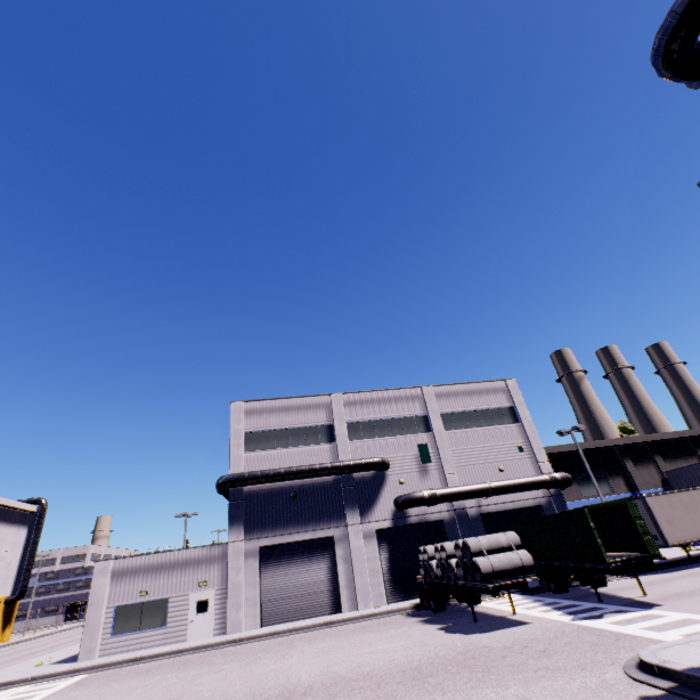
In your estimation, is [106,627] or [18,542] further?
[18,542]

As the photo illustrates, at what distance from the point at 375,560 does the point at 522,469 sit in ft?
45.1

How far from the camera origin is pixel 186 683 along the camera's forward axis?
43.3 feet

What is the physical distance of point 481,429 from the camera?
1208 inches

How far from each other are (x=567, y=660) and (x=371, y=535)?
17113mm

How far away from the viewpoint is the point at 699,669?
23.3 ft

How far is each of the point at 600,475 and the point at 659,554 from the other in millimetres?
31664

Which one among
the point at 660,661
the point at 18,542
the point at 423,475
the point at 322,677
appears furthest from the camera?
the point at 18,542

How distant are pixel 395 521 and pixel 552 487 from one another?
12171mm

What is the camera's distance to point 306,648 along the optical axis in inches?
629

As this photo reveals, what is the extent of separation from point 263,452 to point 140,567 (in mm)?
10133

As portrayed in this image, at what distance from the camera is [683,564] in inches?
881

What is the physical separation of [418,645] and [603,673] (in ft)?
22.6

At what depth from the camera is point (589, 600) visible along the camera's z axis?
16.6m

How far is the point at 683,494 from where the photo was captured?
2266cm

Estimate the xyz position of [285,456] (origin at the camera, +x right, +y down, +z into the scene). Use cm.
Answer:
(-489, 823, 2745)

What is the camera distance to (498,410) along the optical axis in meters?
31.9

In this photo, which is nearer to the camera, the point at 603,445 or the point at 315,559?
the point at 315,559

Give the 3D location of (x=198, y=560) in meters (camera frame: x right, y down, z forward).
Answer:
(-9.78, 13.75, 23.35)

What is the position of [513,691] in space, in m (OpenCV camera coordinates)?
(3.67, 7.72, 8.21)

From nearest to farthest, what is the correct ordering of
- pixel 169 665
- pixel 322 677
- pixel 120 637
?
pixel 322 677, pixel 169 665, pixel 120 637

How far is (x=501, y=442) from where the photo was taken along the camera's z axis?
30.3 metres

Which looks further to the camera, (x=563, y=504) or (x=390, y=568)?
(x=563, y=504)
